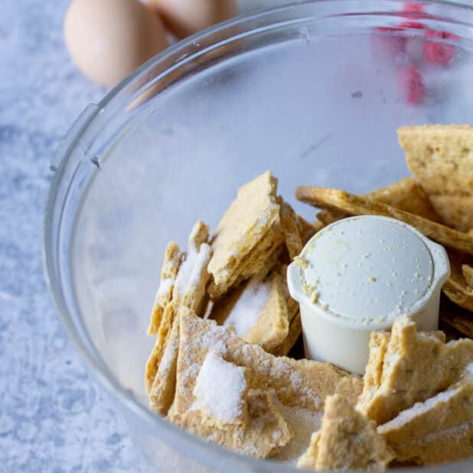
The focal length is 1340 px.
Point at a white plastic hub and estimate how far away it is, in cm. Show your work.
Pixel: (363, 285)
Edges: (302, 327), (432, 241)
Apparent span = √((432 - 302)² + (327 - 241)²) = 156 px
Actual span ≈ 4.9 cm
Distance = focal length × actual span / apparent span = 1340 × 4.9 / 156 = 42.1 cm
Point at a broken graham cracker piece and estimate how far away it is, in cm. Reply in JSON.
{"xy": [437, 235], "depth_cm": 44.6}
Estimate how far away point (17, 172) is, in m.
0.551
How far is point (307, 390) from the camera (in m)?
0.410
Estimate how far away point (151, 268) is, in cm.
47.6
